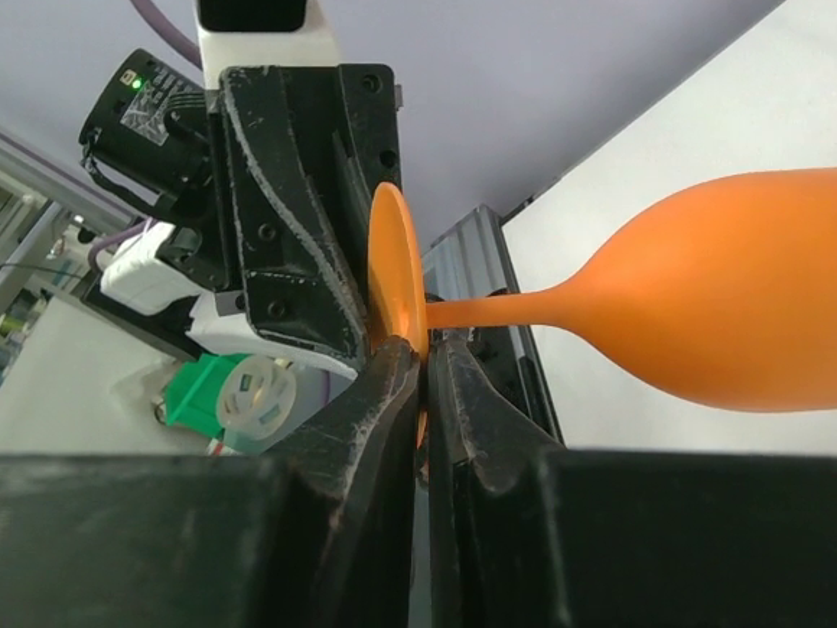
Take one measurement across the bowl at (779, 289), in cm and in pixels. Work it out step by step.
Physical size ≈ 5.5 cm
Edge pixels: (673, 193), (681, 398)
Apparent size = √((681 − 673)² + (398 − 193)²) = 205 px
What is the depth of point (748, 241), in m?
0.152
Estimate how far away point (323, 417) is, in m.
0.095
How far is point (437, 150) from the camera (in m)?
0.718
